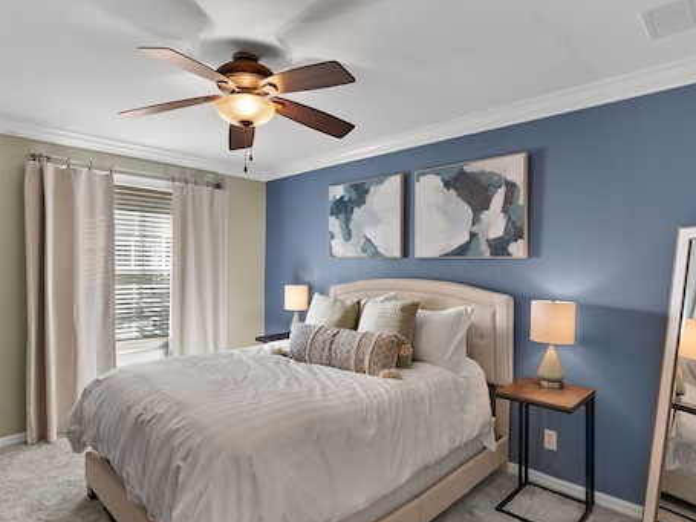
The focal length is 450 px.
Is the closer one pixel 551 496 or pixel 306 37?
pixel 306 37

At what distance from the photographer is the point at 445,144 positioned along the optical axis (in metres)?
3.60

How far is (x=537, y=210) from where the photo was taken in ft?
10.3

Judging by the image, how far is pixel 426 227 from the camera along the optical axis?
366 cm

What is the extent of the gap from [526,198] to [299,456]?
2.34 meters

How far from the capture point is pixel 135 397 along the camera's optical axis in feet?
6.97

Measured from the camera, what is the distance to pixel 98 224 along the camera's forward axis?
3716mm

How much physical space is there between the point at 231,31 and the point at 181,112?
48.1 inches

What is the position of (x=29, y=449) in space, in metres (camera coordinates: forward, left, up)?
(3.20, 2.44, -1.44)

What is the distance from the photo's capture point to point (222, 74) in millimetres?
2137

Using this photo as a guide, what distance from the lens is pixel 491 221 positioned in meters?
3.30

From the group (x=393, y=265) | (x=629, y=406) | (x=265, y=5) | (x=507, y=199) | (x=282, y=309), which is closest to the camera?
(x=265, y=5)

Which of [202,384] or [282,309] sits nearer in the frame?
[202,384]

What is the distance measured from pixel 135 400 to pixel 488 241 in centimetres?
253

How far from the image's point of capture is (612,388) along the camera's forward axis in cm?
281

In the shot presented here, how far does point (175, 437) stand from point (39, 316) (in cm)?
242

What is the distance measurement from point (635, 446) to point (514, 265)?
1286mm

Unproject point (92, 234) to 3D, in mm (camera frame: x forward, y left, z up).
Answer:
(3679, 2197, 222)

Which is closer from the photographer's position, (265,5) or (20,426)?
(265,5)

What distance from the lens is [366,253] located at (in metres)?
4.09

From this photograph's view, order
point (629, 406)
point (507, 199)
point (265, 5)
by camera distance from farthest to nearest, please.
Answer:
point (507, 199) > point (629, 406) > point (265, 5)

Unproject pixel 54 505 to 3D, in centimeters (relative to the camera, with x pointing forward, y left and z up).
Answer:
(244, 172, -143)

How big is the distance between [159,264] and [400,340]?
2.71 m
